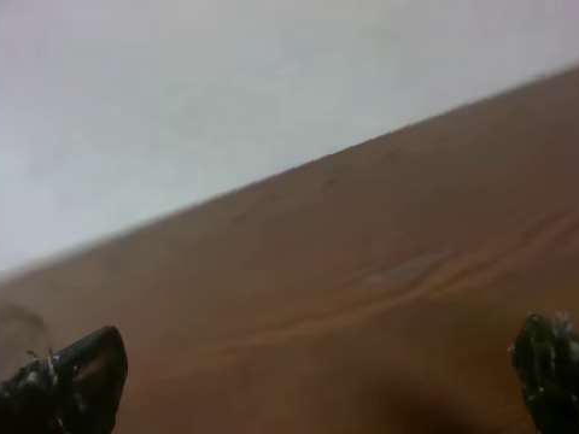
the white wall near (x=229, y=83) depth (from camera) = 544 mm
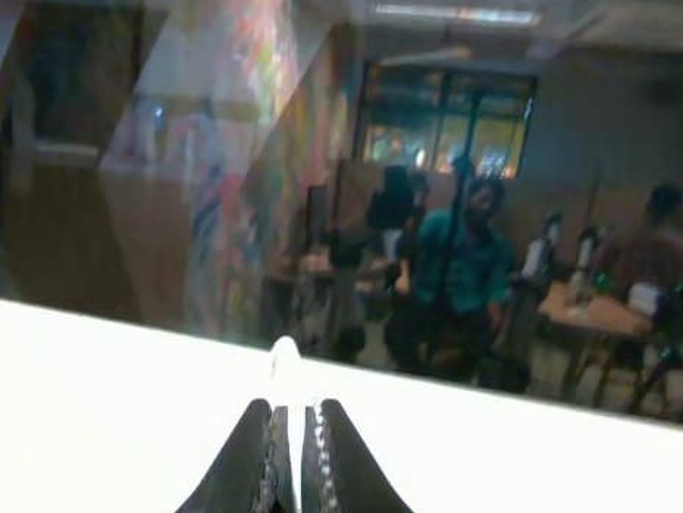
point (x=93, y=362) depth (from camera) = 659 mm
